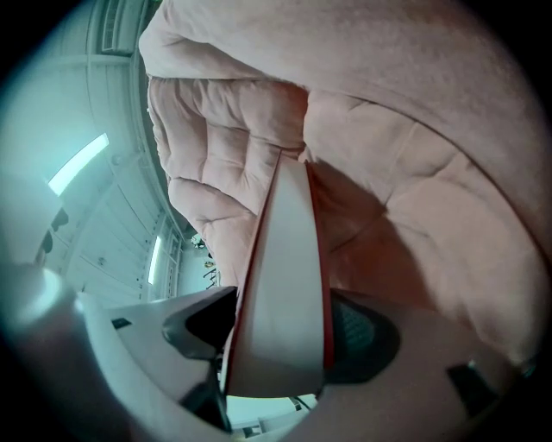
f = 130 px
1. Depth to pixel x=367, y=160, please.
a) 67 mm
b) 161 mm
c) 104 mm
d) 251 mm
c)
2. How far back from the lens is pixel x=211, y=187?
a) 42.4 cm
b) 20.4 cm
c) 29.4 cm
a)
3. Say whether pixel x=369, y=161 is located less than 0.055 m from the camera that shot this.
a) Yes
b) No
b)
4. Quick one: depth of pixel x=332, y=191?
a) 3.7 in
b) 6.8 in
b)
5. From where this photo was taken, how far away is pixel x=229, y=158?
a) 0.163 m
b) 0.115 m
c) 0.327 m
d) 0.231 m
c)
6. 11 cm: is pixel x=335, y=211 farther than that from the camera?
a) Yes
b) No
a)
